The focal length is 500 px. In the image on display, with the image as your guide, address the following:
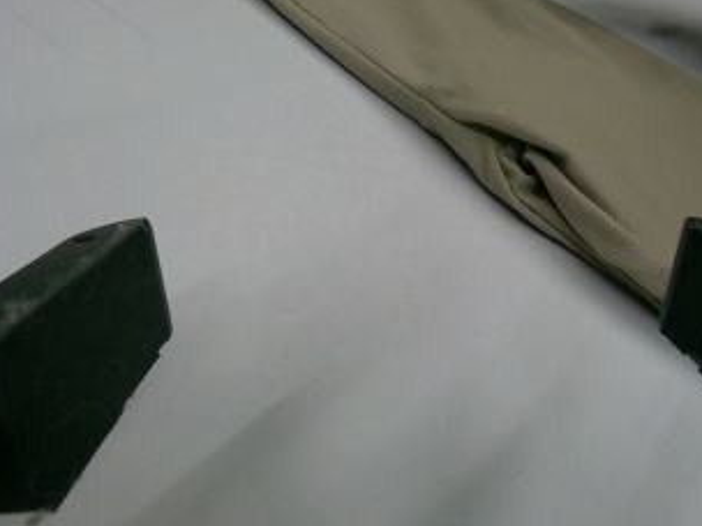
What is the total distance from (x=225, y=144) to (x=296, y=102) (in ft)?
0.125

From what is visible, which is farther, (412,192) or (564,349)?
(412,192)

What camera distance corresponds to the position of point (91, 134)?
175 mm

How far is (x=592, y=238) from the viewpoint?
163mm

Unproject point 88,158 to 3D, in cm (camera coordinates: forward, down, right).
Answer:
(16.8, -3.4, -8.4)

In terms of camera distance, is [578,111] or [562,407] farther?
[578,111]

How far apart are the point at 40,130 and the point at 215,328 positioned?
0.326 ft

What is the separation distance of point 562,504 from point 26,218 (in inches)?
6.37

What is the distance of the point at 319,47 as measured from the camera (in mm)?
232

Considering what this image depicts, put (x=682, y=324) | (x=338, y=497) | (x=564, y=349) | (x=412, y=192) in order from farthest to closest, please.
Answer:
1. (x=412, y=192)
2. (x=564, y=349)
3. (x=338, y=497)
4. (x=682, y=324)

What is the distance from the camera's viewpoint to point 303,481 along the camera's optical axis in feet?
0.366

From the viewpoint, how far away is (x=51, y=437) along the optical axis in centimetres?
6.3

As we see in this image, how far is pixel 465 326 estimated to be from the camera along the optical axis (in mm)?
142

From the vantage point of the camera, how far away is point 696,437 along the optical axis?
128 millimetres

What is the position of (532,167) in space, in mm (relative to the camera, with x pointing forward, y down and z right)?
(184, -36, 68)

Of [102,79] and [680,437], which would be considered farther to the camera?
[102,79]

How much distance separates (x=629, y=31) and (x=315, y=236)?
26.9cm

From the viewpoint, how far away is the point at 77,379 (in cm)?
6.8

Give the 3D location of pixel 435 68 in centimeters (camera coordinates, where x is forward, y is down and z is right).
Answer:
(22.2, -8.7, 3.8)

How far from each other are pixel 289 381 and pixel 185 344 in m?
0.028

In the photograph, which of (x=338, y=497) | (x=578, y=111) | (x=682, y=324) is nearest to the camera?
(x=682, y=324)

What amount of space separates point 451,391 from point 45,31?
0.212 meters

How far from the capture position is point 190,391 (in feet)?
0.400
